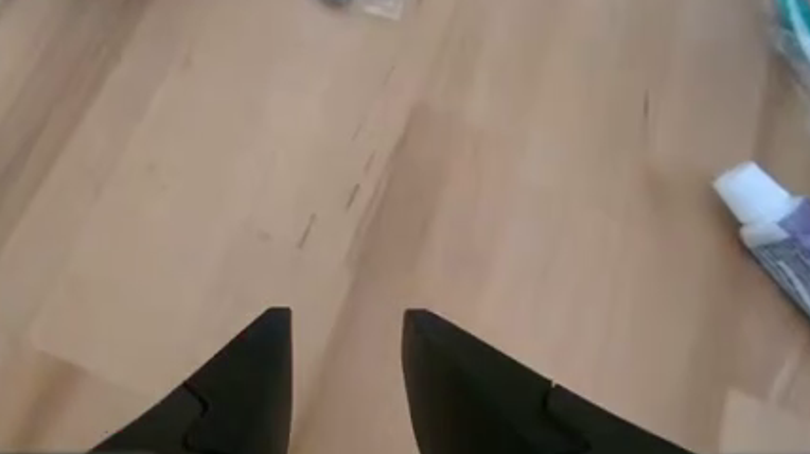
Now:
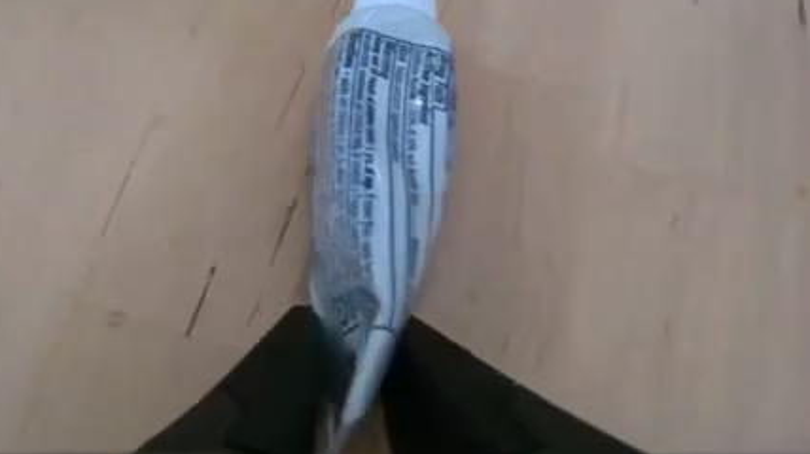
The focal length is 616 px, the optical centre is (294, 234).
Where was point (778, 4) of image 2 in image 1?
[634, 101]
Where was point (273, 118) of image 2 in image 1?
[349, 138]
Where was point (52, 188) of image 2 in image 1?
[230, 164]
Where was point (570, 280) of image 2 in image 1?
[498, 240]
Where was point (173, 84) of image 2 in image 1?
[295, 114]
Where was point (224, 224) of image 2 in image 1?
[320, 192]
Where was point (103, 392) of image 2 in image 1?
[255, 271]
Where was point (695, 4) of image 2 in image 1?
[587, 96]
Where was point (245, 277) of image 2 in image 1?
[329, 220]
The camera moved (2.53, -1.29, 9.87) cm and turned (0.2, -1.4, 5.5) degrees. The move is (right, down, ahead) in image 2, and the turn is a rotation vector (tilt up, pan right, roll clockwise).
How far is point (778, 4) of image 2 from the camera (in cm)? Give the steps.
Match in image 1: (634, 101)
Lens distortion: small
With the camera's turn undone = (634, 101) rotated by (-0.2, 1.4, -5.5) degrees = (639, 68)
Disparity in x = 639 - 778 = -139 px
Pixels from centre = 639 - 294 = 345 px
Depth = (focal length × move right - pixels from centre × move ahead) / disparity = (616 × 2.53 - 345 × 9.87) / (-139) = (1558.48 - 3405.15) / (-139) = -1846.67 / (-139) = 13.3 cm
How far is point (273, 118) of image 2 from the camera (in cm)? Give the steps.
Match in image 1: (349, 138)
Lens distortion: small
With the camera's turn undone = (349, 138) rotated by (-0.2, 1.4, -5.5) degrees = (355, 134)
Disparity in x = 355 - 273 = 82 px
Pixels from centre = 355 - 294 = 61 px
Depth = (focal length × move right - pixels from centre × move ahead) / disparity = (616 × 2.53 - 61 × 9.87) / 82 = (1558.48 - 602.07) / 82 = 956.41 / 82 = 11.7 cm
